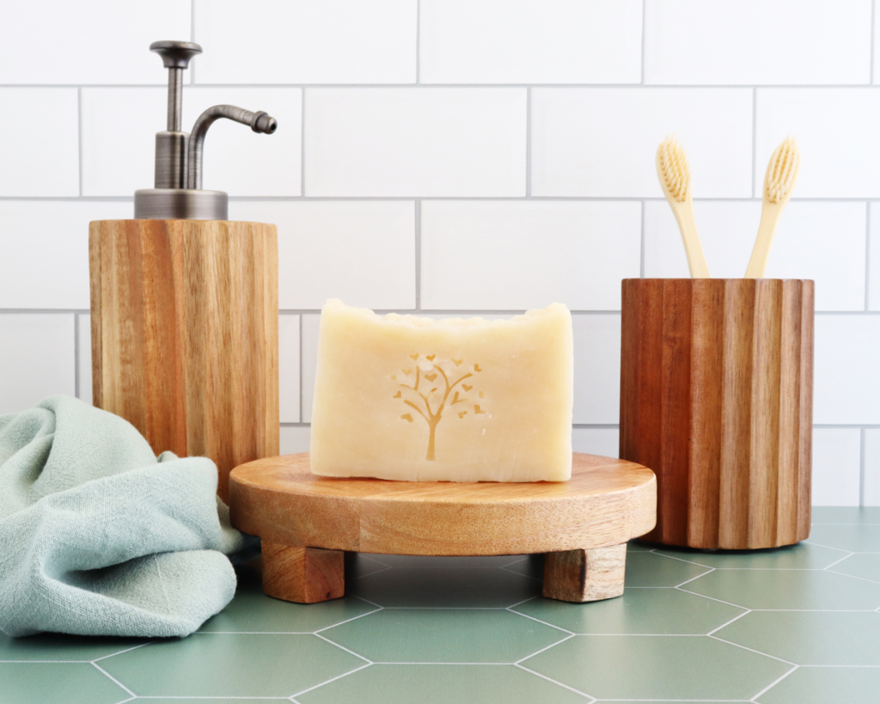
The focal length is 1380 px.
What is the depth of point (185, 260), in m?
0.51
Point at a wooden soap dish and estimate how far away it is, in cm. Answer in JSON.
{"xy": [441, 523], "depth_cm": 44.0}
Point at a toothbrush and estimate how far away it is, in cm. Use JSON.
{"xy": [681, 201], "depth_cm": 53.6}
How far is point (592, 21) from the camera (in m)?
0.60
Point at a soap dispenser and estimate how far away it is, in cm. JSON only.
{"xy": [187, 302], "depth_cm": 50.7}
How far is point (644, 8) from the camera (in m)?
0.60
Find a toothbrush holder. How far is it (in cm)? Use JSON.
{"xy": [721, 406], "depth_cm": 51.9}
